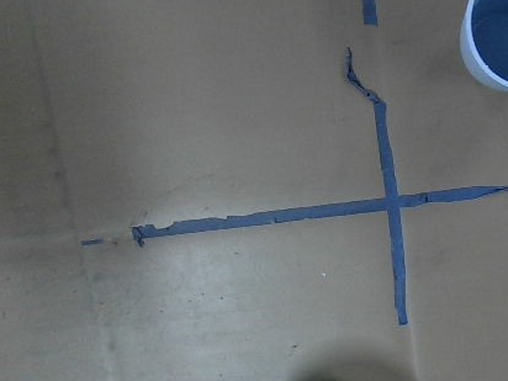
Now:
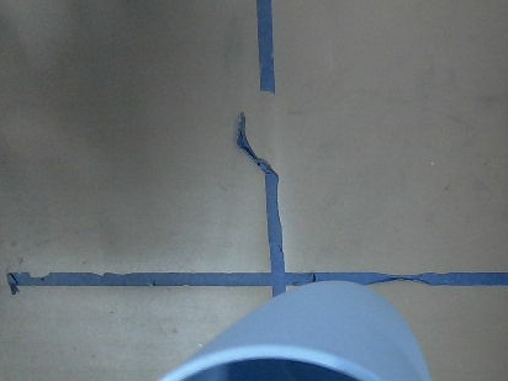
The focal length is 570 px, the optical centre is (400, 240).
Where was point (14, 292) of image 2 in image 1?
[140, 245]
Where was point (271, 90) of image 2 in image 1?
[374, 23]
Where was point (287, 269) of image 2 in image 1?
[401, 192]
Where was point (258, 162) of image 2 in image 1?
[366, 93]
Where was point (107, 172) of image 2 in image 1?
[223, 118]
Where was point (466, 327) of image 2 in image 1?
out of view
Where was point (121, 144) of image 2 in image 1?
[235, 90]
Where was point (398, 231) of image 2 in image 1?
[501, 144]
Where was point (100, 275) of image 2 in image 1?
[223, 219]
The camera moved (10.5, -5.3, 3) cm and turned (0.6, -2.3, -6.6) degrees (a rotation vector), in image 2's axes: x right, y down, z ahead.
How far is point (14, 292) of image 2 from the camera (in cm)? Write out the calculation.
Same point in image 1: (140, 245)
Lens distortion: small
Corrected for the turn = (140, 245) rotated by (-0.6, 2.3, 6.6) degrees = (168, 223)
Shift in x = 168 - 14 = 154 px
Pixels from centre = 168 - 400 = -232 px
Depth = (focal length * move right - pixels from centre * move ahead) / shift = (570 * 10.5 - (-232) * 3) / 154 = (5985 - (-696)) / 154 = 6681 / 154 = 43.4 cm
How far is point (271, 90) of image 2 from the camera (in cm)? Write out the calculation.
Same point in image 1: (374, 23)
Lens distortion: small
Corrected for the turn = (374, 23) rotated by (-0.6, 2.3, 6.6) degrees = (422, 30)
Shift in x = 422 - 271 = 151 px
Pixels from centre = 422 - 400 = 22 px
Depth = (focal length * move right - pixels from centre * move ahead) / shift = (570 * 10.5 - 22 * 3) / 151 = (5985 - 66) / 151 = 5919 / 151 = 39.2 cm
